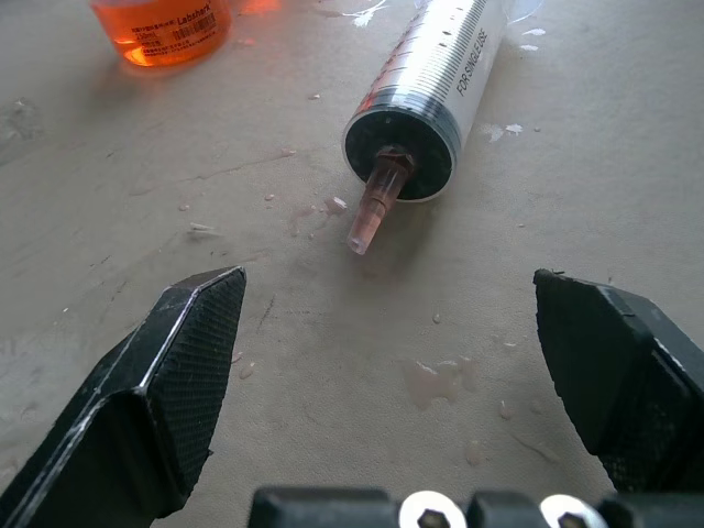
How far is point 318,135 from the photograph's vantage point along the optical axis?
17.7cm

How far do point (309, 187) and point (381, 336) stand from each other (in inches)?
2.60

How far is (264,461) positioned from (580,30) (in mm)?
224

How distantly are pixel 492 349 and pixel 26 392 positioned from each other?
0.132 m

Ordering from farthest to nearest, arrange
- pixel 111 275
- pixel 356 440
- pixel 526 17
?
1. pixel 526 17
2. pixel 111 275
3. pixel 356 440

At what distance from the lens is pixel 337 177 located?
0.531 feet

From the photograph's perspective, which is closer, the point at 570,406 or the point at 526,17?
the point at 570,406

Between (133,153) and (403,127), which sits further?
(133,153)

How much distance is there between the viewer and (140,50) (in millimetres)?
219

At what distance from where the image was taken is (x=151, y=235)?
15.5 cm

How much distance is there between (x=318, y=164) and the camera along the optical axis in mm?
167

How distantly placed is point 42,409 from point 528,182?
0.165 metres

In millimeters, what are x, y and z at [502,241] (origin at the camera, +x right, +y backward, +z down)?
(48, -135, -7)

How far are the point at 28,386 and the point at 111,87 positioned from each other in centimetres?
16.0

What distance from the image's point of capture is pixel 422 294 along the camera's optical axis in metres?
0.128

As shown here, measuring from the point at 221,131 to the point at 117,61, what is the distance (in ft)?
0.337

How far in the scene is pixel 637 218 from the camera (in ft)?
0.437

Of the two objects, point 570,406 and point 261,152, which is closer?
point 570,406

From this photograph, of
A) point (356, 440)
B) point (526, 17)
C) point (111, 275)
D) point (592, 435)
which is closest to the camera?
point (592, 435)

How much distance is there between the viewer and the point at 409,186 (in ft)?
0.456

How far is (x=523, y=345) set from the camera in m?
0.115

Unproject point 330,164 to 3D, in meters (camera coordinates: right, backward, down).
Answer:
(-0.006, -0.166, -0.038)

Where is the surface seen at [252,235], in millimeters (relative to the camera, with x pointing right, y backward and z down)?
(-33, -150, -9)
